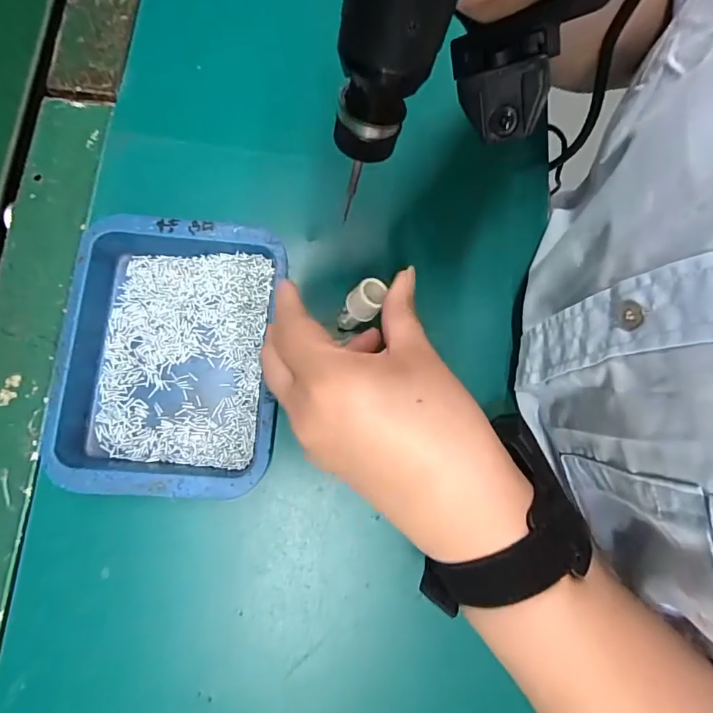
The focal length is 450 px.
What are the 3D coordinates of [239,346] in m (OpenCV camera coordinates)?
(-0.072, -0.006, 0.277)

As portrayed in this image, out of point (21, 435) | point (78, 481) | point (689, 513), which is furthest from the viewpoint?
point (21, 435)

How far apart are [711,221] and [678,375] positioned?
0.058 m

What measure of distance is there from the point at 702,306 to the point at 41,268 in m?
0.347

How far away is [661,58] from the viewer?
22.0 centimetres

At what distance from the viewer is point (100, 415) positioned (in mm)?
264

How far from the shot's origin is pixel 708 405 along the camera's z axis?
15.5 cm

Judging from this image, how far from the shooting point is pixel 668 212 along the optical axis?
0.584 feet

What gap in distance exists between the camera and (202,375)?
274 mm

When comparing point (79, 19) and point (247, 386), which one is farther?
point (79, 19)

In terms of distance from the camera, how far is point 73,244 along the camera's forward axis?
286mm

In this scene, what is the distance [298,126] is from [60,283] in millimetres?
203

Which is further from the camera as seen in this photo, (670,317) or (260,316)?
(260,316)

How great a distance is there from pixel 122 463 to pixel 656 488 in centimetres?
26.5

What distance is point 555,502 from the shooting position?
0.644 ft

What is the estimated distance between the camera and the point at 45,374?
0.268 m

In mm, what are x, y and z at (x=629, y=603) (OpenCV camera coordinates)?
(129, 116, 212)

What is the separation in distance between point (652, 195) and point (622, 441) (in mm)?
103

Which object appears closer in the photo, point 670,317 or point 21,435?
point 670,317

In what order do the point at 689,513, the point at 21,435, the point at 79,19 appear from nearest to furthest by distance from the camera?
the point at 689,513 → the point at 21,435 → the point at 79,19

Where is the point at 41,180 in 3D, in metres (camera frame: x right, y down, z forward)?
(-0.206, -0.115, 0.293)

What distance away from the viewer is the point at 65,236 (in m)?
0.286

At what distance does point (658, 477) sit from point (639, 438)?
1.5 centimetres
